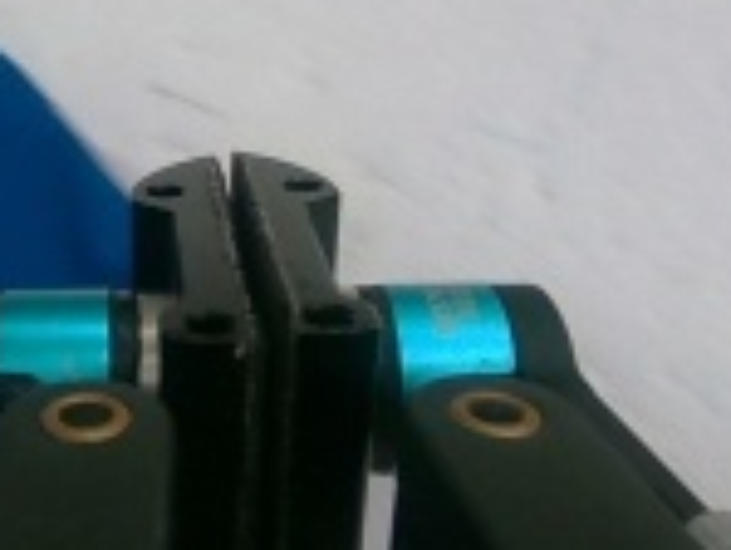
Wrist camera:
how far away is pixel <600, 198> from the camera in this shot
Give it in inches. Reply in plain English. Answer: Roughly 6.8 inches from the viewpoint.
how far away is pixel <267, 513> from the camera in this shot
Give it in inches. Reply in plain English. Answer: Roughly 3.6 inches from the viewpoint.
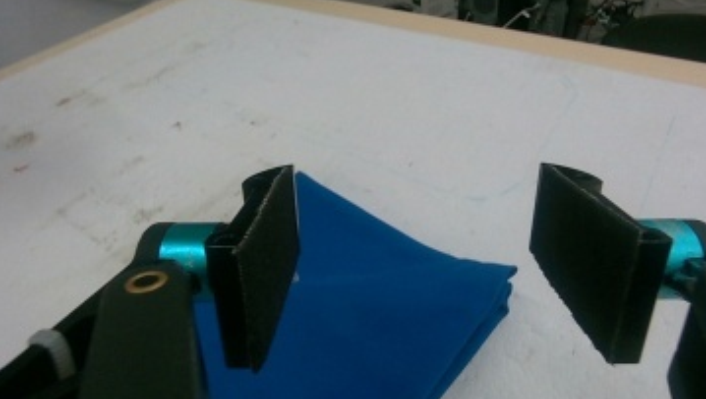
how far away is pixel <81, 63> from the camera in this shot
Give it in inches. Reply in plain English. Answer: Roughly 21.3 inches from the viewpoint.
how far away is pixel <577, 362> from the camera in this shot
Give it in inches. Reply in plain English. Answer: Roughly 7.7 inches from the viewpoint.
